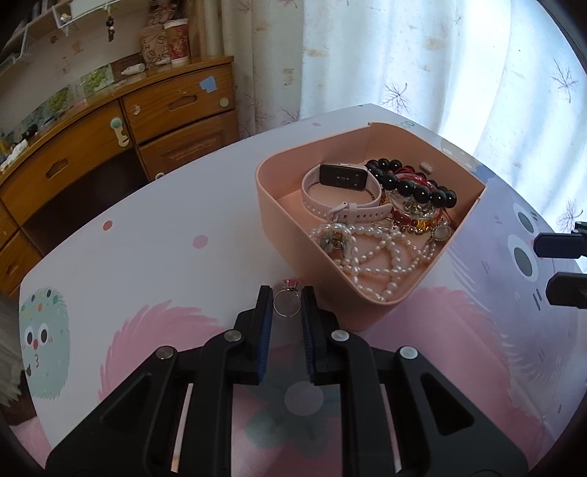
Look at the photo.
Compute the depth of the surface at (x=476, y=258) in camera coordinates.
The camera is 0.156 metres from the surface at (x=476, y=258).
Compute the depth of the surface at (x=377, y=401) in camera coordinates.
The camera is 0.047 metres from the surface at (x=377, y=401).
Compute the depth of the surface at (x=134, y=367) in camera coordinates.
The camera is 0.100 metres from the surface at (x=134, y=367).
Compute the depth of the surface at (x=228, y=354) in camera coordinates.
The camera is 0.070 metres from the surface at (x=228, y=354).
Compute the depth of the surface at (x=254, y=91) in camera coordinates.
The camera is 0.564 metres from the surface at (x=254, y=91).
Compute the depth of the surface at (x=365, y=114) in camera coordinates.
The camera is 0.350 metres from the surface at (x=365, y=114).
